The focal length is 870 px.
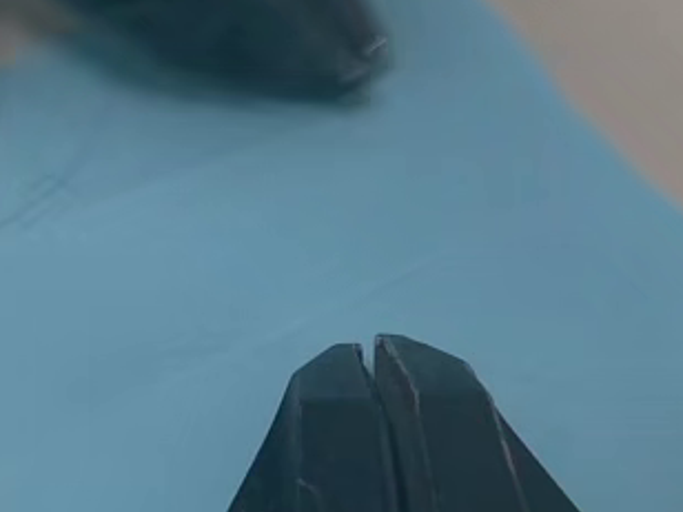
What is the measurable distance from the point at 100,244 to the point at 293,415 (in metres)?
0.051

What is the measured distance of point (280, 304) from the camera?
0.109 meters

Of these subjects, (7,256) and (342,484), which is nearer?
(342,484)

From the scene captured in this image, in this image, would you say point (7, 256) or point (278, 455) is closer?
point (278, 455)

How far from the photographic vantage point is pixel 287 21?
12.1 centimetres

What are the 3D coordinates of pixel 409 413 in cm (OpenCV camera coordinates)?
(0.6, 1.4, 7.5)

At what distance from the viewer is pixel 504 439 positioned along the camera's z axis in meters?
0.073

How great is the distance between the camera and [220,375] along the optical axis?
10.3 cm

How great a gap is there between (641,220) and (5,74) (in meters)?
0.097

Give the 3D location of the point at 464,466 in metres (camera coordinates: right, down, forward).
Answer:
(0.010, 0.017, 0.070)

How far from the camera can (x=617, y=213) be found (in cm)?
11.4

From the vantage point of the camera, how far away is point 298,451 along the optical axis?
0.071 m

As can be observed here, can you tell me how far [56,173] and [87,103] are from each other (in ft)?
0.046

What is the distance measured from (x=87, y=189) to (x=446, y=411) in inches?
2.64

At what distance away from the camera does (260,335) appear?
0.107 m

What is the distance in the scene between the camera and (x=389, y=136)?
0.127 meters

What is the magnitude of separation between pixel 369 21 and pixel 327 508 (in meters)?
0.083

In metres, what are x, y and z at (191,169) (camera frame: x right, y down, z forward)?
(-0.021, -0.012, 0.121)

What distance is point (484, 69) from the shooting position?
5.26 inches
